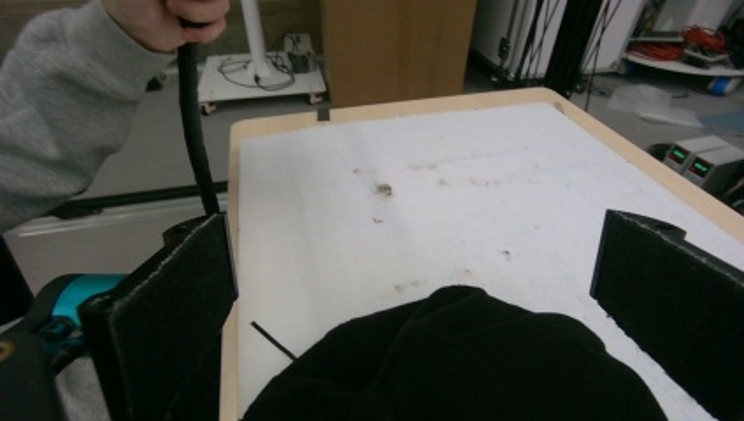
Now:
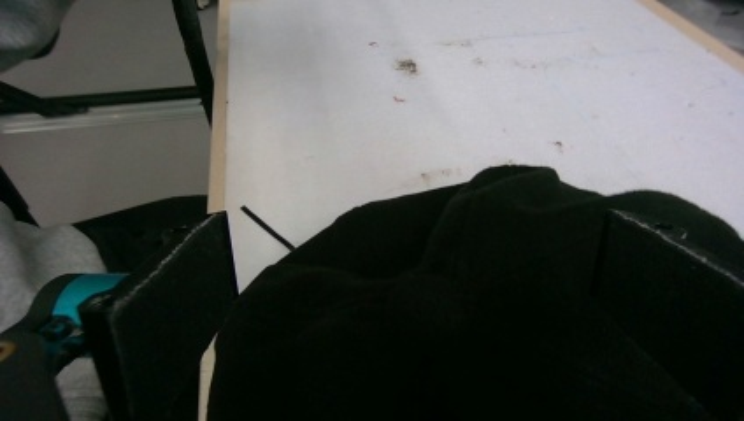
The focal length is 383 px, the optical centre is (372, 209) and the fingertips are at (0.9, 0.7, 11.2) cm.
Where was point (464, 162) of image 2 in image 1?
[429, 274]
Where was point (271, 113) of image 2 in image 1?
[273, 237]
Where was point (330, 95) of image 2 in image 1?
[321, 220]
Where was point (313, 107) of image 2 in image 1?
[306, 231]
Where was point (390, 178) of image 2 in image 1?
[370, 291]
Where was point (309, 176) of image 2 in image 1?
[305, 292]
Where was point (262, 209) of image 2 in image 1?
[268, 323]
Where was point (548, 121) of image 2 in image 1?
[498, 233]
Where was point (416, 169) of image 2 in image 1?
[391, 282]
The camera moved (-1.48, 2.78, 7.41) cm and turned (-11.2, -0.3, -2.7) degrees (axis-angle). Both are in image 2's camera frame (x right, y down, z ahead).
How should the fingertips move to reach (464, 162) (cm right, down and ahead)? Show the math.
In image 1: (429, 274)
Lens distortion: small
With the camera's turn undone = (429, 274) rotated by (11.2, 0.3, 2.7) degrees = (429, 201)
Shift in y = 201 - 162 = 39 px
Pixels from centre = 201 - 209 = -8 px
Depth = (focal length * move down - pixels from centre * move ahead) / shift = (383 * 2.78 - (-8) * 7.41) / 39 = (1064.74 - (-59.28)) / 39 = 1124.02 / 39 = 28.8 cm
Right of the camera = (x - centre x) * depth / focal length = (464 - 372) * 28.8 / 383 = 6.9 cm
Down from the camera = (y - centre y) * depth / focal length = (162 - 209) * 28.8 / 383 = -3.5 cm
From the fingertips = (right, down, depth) - fingertips = (6.9, -3.5, 28.8) - (0.9, 0.7, 11.2) = (6.0, -4.2, 17.6) cm
Would the fingertips close on that exact spot? no
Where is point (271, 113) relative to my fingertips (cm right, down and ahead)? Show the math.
In image 1: (273, 237)
Lens distortion: small
With the camera's turn undone = (273, 237) rotated by (11.2, 0.3, 2.7) degrees = (275, 157)
Shift in y = 157 - 113 = 44 px
Pixels from centre = 157 - 209 = -52 px
Depth = (focal length * move down - pixels from centre * move ahead) / shift = (383 * 2.78 - (-52) * 7.41) / 44 = (1064.74 - (-385.32)) / 44 = 1450.06 / 44 = 33.0 cm
Right of the camera = (x - centre x) * depth / focal length = (271 - 372) * 33.0 / 383 = -8.7 cm
Down from the camera = (y - centre y) * depth / focal length = (113 - 209) * 33.0 / 383 = -8.3 cm
From the fingertips = (right, down, depth) - fingertips = (-8.7, -8.3, 33.0) - (0.9, 0.7, 11.2) = (-9.6, -9.0, 21.8) cm
Would the fingertips close on that exact spot? no
